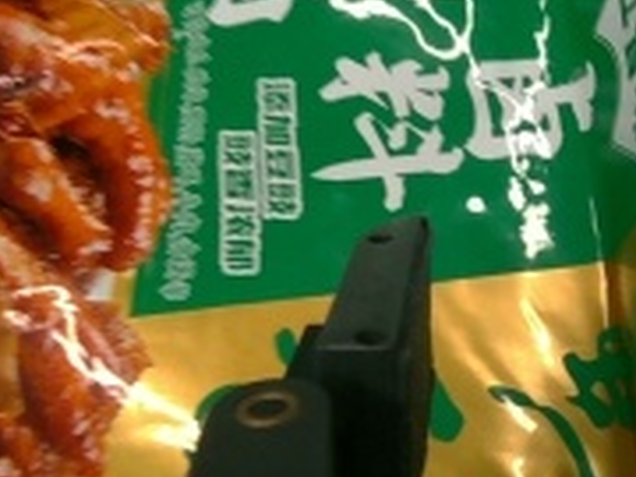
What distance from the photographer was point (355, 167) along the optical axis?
0.14m

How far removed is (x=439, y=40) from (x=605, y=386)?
6.9 cm

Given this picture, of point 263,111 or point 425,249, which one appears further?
point 263,111

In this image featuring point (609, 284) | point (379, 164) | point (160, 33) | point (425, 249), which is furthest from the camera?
point (160, 33)

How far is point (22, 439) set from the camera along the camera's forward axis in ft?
0.47

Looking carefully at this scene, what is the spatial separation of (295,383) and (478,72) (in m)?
0.08

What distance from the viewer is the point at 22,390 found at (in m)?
0.14

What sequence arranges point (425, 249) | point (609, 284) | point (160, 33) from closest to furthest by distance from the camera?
point (425, 249) → point (609, 284) → point (160, 33)

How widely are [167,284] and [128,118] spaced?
3.5 centimetres

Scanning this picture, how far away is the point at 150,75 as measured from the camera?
0.16 metres

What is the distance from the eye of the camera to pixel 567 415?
11.1cm

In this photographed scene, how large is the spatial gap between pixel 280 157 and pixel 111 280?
0.04m

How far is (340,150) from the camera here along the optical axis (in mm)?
139

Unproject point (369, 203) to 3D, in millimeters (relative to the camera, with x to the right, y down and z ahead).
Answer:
(9, -6, 136)

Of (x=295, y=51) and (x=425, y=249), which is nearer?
(x=425, y=249)

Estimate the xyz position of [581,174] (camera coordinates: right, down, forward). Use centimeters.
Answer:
(4.4, -1.1, 12.3)

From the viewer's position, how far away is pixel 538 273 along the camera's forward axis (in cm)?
12.0

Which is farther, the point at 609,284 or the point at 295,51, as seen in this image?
the point at 295,51

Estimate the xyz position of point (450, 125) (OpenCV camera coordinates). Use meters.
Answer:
(0.023, -0.020, 0.134)

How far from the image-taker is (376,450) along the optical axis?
0.07 meters

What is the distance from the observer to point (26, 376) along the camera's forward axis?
5.71 inches

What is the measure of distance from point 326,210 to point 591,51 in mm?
54
